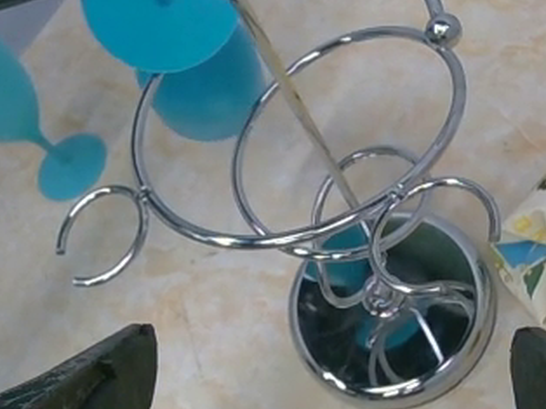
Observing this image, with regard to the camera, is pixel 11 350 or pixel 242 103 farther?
pixel 11 350

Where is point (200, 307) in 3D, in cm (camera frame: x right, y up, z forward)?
(-5.6, -8.1, 54.2)

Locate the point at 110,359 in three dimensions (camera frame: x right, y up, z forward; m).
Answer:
(-0.028, -0.027, 0.122)

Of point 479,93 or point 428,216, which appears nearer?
point 428,216

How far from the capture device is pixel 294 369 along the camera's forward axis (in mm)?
485

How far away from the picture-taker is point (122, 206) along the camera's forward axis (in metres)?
0.62

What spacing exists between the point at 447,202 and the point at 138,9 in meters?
0.27

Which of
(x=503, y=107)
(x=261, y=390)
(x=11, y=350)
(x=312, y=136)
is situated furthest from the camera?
(x=11, y=350)

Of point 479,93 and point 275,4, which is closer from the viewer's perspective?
point 479,93

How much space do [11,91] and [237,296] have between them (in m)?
0.24

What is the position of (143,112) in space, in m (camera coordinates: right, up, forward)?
(-0.058, 0.042, 0.324)

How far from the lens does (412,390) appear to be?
0.43 meters

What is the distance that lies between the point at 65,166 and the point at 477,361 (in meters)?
0.43

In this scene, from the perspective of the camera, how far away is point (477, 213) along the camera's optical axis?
488mm

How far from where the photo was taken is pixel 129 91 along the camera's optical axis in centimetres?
69.5

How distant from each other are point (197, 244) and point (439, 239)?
20.5cm

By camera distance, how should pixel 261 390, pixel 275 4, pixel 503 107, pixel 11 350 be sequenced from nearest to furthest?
pixel 261 390, pixel 503 107, pixel 11 350, pixel 275 4

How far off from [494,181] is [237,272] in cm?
21.1

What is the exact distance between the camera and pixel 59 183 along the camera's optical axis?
2.185 feet

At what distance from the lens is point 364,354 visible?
1.488 feet

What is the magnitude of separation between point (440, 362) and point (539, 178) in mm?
159

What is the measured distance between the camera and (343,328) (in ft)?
1.54

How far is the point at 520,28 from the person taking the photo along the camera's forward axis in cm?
55.4
